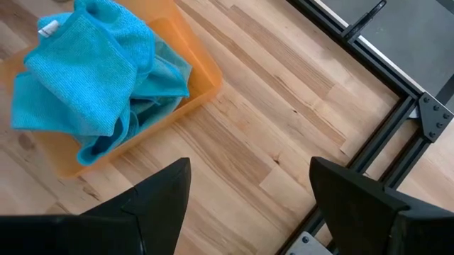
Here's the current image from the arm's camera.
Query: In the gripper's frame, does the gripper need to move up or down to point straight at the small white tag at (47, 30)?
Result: up
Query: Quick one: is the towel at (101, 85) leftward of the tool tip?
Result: Yep.
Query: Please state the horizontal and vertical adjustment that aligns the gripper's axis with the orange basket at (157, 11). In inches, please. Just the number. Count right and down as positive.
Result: [-5.5, -4.2]
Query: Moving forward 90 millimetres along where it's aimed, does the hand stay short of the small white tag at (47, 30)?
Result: Yep.
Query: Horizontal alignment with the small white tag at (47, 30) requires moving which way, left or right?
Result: left
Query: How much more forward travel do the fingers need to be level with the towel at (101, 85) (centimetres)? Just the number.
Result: 17.2
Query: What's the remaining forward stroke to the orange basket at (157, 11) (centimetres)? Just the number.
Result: 34.9
